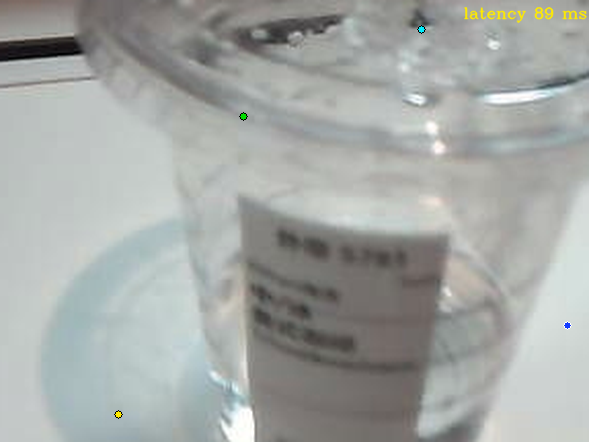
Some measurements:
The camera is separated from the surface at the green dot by 13 cm.
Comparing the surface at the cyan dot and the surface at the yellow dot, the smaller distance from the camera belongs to the surface at the cyan dot.
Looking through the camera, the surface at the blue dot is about 25 cm away.
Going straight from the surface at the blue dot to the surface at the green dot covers 15 cm.
